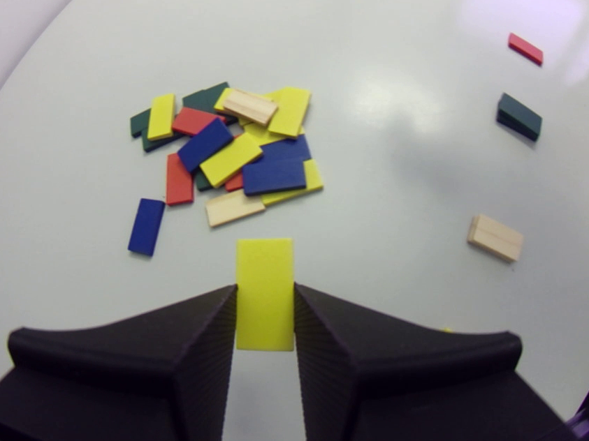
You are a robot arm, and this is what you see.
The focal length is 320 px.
Would point (395, 9) be farther from the viewpoint than the flat yellow domino brick near (265, 266)? Reply YES or NO.

YES

Estimate how far from the lens point (239, 190) is.

approximately 216 millimetres

Does point (148, 211) fall at a range of less than 100 millimetres from the camera? Reply YES or NO.

NO

